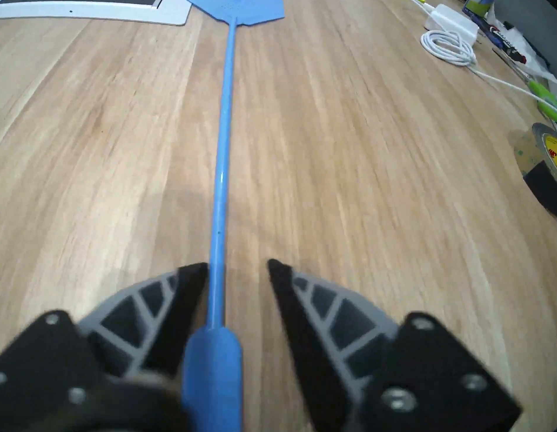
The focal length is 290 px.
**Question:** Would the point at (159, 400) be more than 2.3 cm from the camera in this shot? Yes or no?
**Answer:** Yes

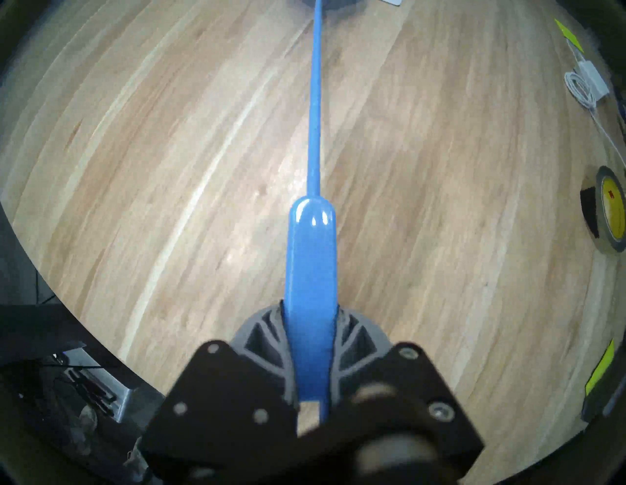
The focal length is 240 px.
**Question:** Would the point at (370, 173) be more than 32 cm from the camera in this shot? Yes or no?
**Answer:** No

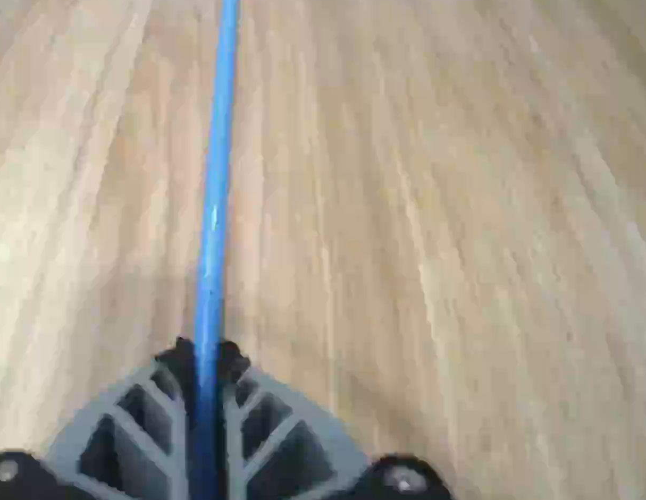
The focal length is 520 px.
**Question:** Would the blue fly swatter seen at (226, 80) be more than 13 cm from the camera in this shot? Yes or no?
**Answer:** Yes

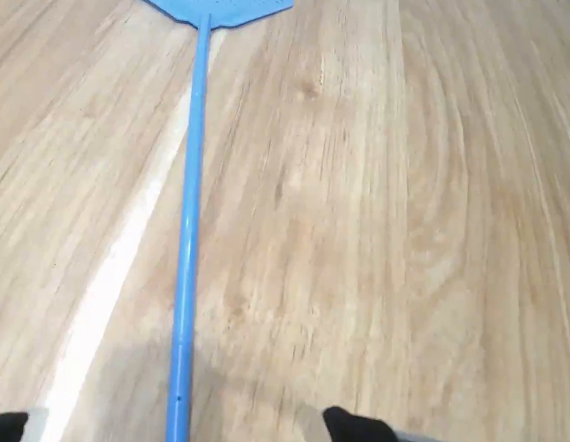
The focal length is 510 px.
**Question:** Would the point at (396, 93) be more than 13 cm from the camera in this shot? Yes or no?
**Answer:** Yes

